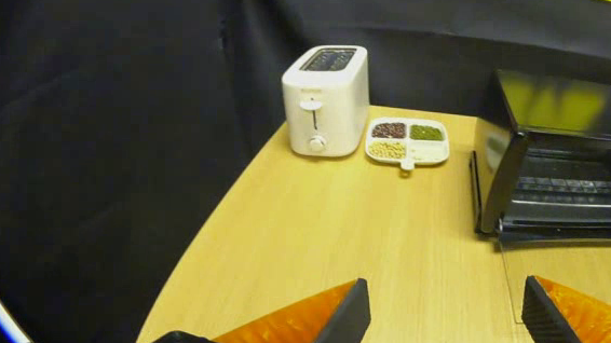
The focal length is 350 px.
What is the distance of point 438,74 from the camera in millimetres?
738

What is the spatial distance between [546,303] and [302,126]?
48.7 centimetres

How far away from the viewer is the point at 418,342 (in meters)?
0.311

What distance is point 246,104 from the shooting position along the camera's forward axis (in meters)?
0.868

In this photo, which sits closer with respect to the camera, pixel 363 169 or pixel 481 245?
pixel 481 245

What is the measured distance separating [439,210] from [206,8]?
0.665 metres

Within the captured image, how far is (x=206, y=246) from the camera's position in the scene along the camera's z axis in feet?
1.469

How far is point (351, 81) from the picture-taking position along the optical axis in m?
0.515

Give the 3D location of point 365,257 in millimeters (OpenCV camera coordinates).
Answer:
(68, 121, 416)

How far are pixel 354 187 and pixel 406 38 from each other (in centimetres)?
44.1

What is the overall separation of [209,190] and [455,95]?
2.189ft

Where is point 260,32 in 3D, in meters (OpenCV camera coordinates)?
(-0.135, -0.366, 0.784)

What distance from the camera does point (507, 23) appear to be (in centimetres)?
61.9

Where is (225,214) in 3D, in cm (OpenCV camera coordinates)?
(-12.2, 6.9, 49.7)

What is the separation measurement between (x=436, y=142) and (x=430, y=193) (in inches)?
5.67

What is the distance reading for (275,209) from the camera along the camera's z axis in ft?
1.636

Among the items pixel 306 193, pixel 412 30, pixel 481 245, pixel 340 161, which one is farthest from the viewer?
pixel 412 30

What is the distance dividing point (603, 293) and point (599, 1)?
76.4 centimetres

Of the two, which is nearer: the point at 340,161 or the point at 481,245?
the point at 481,245

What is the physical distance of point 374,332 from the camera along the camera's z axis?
1.084ft

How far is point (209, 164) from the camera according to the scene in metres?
0.836

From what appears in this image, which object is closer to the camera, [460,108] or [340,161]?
[340,161]

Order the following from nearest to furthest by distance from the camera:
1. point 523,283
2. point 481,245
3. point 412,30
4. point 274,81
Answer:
point 523,283 < point 481,245 < point 412,30 < point 274,81
